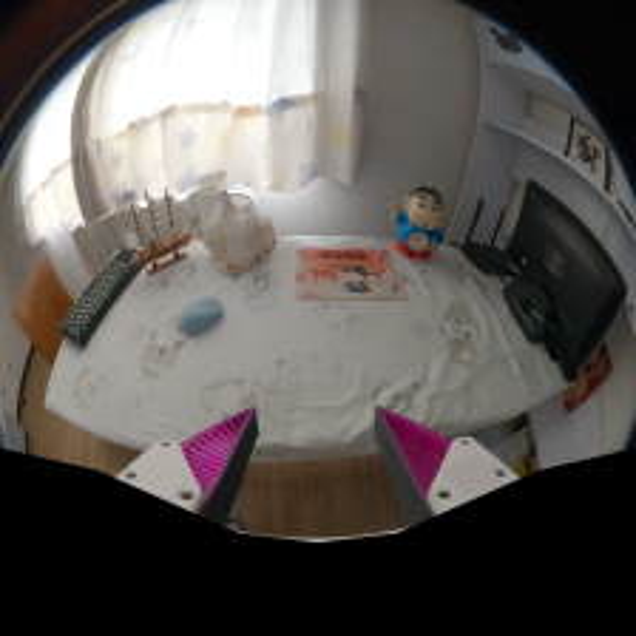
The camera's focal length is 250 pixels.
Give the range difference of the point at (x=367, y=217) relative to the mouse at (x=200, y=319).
About 18.2 inches.

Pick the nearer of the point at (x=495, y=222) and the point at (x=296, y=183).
That would be the point at (x=296, y=183).

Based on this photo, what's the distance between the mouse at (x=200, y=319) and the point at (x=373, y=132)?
approx 30.0 inches

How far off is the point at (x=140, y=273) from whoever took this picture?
The camera is 22.0 inches from the point at (x=140, y=273).

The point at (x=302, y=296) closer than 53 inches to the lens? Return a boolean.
true

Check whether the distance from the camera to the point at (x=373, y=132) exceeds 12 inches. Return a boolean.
true

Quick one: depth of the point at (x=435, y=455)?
Around 3.5 inches.

